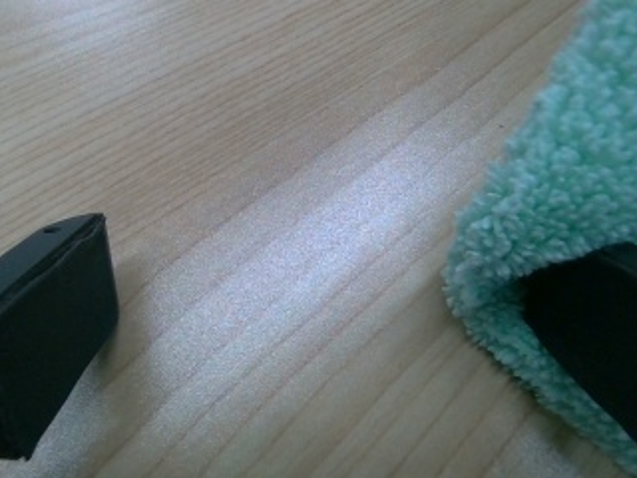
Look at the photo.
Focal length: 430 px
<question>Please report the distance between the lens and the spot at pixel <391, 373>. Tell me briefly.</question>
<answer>Roughly 3.7 inches.</answer>
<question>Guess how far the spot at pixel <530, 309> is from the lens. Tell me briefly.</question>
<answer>Around 3.4 inches.</answer>
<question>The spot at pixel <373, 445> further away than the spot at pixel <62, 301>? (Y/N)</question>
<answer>Y</answer>
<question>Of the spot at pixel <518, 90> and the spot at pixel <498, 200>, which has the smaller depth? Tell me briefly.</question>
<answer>The spot at pixel <498, 200> is closest.</answer>
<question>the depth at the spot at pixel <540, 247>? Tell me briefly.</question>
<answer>Maybe 2.9 inches.</answer>
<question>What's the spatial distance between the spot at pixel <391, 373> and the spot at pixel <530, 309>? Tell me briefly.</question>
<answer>About 1.2 inches.</answer>
